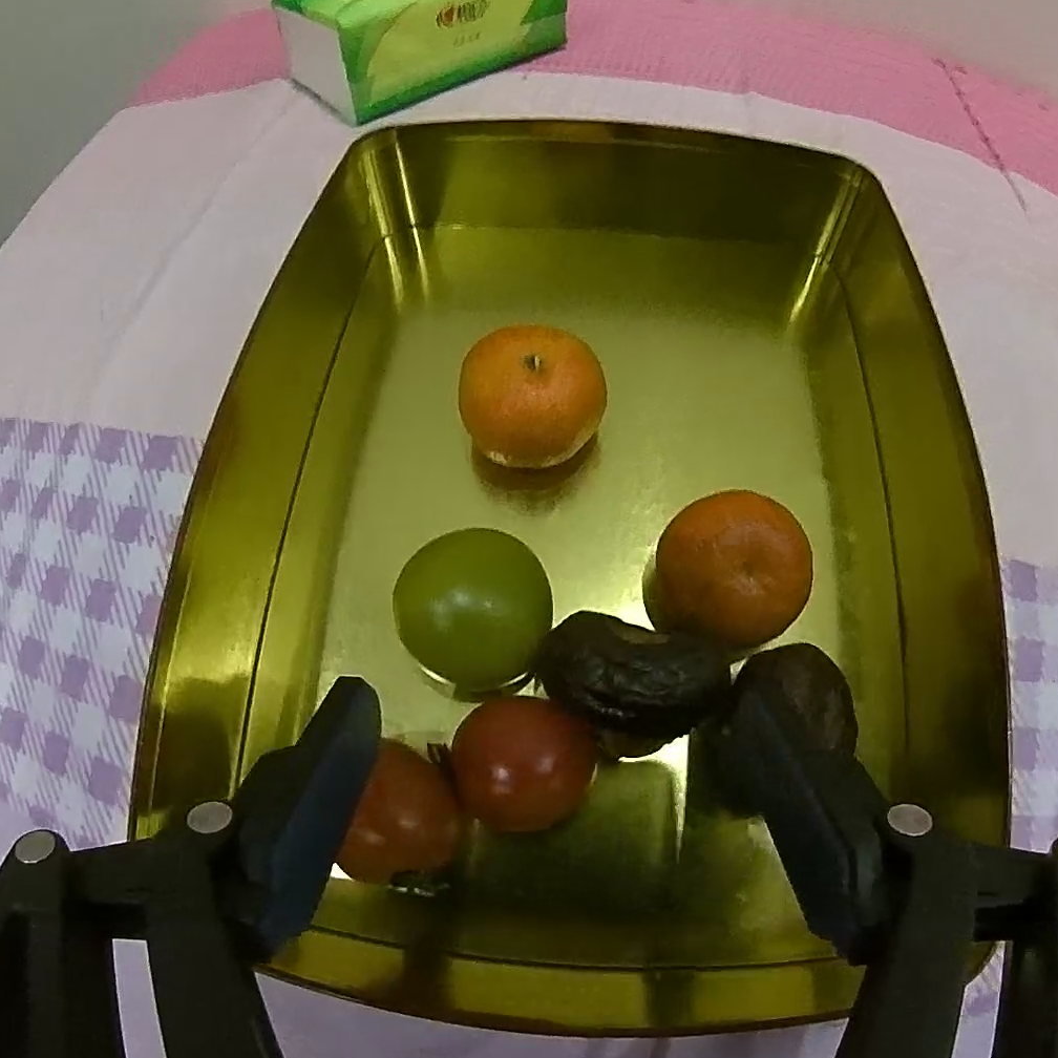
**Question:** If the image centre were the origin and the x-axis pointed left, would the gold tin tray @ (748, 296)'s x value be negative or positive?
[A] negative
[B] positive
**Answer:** A

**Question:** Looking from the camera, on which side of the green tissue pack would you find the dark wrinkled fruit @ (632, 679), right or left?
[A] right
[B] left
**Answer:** A

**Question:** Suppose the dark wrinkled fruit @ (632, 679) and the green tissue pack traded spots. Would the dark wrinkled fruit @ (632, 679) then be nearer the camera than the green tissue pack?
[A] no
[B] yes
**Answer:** A

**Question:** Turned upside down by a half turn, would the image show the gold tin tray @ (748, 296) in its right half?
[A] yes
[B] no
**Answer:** B

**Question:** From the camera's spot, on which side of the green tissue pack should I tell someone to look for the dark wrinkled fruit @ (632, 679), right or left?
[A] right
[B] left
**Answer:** A

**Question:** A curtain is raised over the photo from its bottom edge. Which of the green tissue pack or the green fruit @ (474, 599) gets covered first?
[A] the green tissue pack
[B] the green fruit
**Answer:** B

